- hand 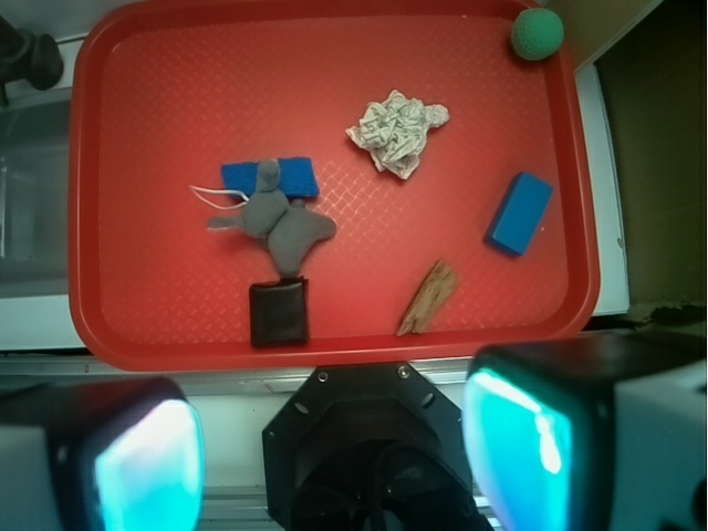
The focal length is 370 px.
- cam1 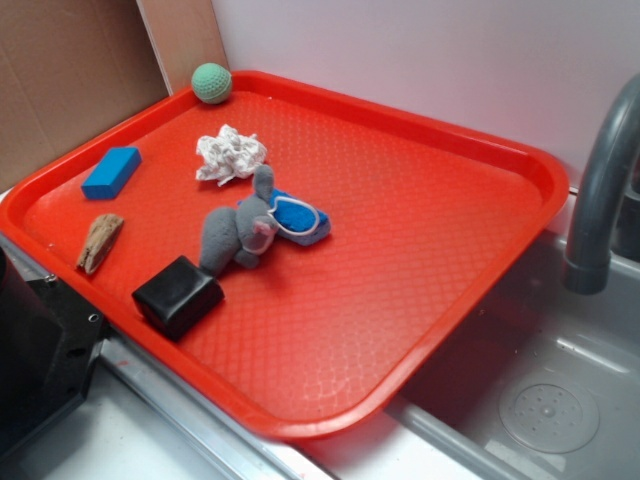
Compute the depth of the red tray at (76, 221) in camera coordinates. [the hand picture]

Judging by eye, the red tray at (76, 221) is 26.7 centimeters from the camera.

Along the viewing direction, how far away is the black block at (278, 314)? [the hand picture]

Looking through the camera, the black block at (278, 314) is about 26.2 centimeters away.

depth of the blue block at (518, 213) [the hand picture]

Along the camera's viewing axis, the blue block at (518, 213) is 27.5 centimeters out.

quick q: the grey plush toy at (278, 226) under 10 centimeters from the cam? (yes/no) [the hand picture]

no

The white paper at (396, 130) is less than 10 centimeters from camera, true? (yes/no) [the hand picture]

no

